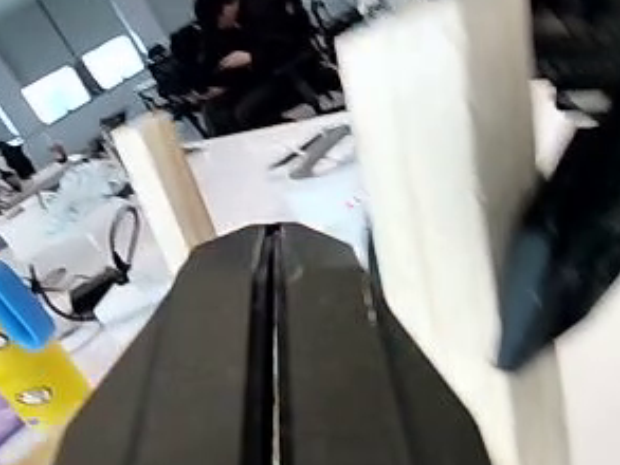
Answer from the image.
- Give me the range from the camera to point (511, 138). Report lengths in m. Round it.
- 0.15 metres
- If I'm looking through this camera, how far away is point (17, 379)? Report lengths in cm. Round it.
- 61 centimetres
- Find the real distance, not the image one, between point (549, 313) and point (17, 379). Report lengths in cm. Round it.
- 58 centimetres
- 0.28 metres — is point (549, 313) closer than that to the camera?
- Yes
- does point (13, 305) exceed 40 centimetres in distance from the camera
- Yes
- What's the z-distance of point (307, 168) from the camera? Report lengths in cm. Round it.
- 75 centimetres
